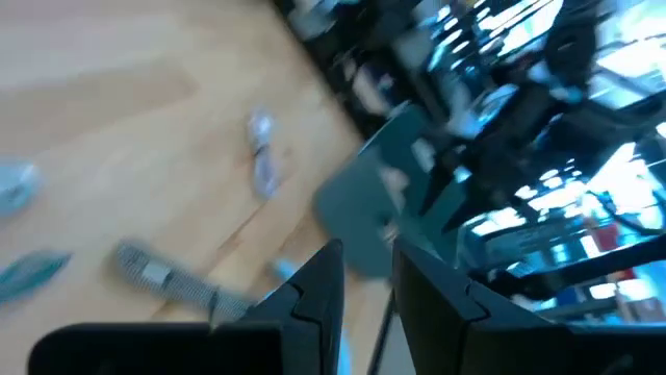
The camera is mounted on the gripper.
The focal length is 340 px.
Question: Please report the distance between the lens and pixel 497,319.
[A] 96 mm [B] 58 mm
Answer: B

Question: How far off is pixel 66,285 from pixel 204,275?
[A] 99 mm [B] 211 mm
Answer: A

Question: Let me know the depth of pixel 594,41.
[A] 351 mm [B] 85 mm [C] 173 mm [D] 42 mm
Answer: A

